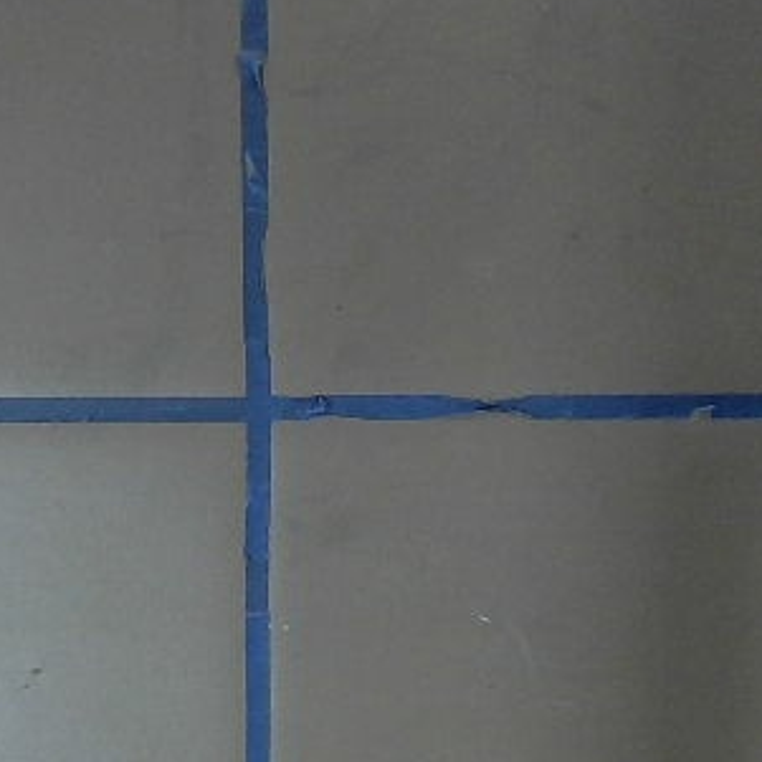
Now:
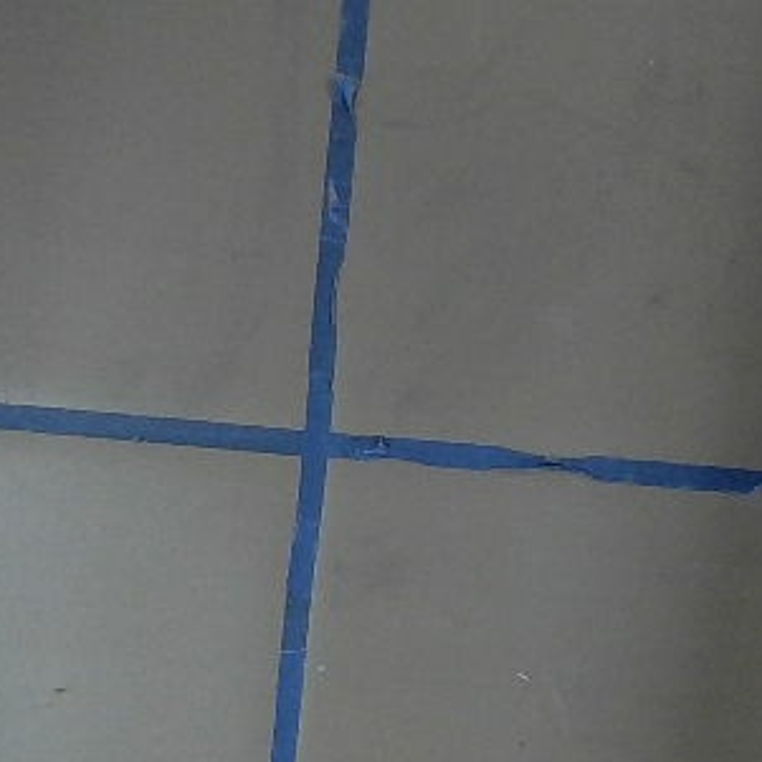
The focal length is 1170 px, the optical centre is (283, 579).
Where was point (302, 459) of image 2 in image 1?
[247, 425]
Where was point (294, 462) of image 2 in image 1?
[240, 428]
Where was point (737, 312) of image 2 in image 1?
[656, 241]
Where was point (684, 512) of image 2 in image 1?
[626, 442]
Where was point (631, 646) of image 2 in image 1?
[588, 580]
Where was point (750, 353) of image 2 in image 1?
[673, 279]
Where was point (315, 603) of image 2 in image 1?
[273, 565]
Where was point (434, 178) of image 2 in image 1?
[345, 141]
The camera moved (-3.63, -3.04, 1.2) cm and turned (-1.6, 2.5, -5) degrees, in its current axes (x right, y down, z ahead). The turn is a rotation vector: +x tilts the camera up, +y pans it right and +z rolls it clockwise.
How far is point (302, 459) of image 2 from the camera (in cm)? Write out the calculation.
In image 1: (247, 425)
Lens distortion: small
Corrected for the turn = (247, 425) rotated by (1.6, -2.5, 5) degrees = (211, 387)
Shift in x = 211 - 302 = -91 px
Pixels from centre = 211 - 283 = -72 px
Depth = (focal length * move right - pixels from centre * move ahead) / shift = (1170 * (-3.63) - (-72) * 1.2) / (-91) = (-4247.1 - (-86.4)) / (-91) = -4160.7 / (-91) = 45.7 cm
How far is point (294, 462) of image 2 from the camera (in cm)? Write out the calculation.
In image 1: (240, 428)
Lens distortion: small
Corrected for the turn = (240, 428) rotated by (1.6, -2.5, 5) degrees = (203, 389)
Shift in x = 203 - 294 = -91 px
Pixels from centre = 203 - 283 = -80 px
Depth = (focal length * move right - pixels from centre * move ahead) / shift = (1170 * (-3.63) - (-80) * 1.2) / (-91) = (-4247.1 - (-96)) / (-91) = -4151.1 / (-91) = 45.6 cm
